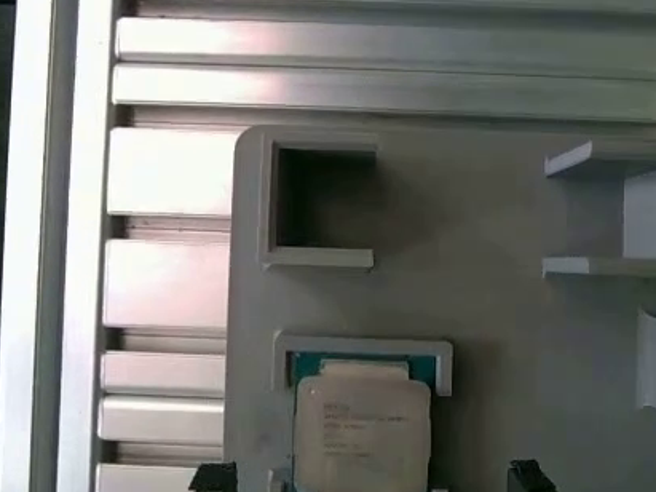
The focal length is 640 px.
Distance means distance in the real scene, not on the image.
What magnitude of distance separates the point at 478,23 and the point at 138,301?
0.518 ft

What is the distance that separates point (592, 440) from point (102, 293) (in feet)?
0.587

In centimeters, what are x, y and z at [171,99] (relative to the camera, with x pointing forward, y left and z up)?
(22.7, 5.6, 5.3)

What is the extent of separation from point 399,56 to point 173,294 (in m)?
0.117

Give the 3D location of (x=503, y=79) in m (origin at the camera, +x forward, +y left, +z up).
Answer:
(0.225, -0.063, 0.060)

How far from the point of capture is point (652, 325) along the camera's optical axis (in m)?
0.212

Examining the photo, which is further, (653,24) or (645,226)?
(653,24)

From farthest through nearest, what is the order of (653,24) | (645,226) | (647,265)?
1. (653,24)
2. (645,226)
3. (647,265)

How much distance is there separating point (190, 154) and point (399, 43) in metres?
0.085

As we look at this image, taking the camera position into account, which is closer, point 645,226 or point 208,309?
point 645,226

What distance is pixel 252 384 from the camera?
218 millimetres

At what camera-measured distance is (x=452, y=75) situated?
22.5 centimetres

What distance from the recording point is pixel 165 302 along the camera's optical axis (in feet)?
0.743

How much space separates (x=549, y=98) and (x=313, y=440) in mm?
144

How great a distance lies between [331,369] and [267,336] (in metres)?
0.027

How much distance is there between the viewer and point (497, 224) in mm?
218

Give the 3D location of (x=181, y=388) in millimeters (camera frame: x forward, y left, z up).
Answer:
(227, 52, -51)

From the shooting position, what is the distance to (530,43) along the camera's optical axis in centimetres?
22.6

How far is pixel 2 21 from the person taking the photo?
1.088 metres

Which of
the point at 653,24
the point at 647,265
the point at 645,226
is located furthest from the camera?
the point at 653,24

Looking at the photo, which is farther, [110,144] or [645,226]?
[110,144]

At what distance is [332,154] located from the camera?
190mm

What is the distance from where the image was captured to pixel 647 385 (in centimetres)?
21.4
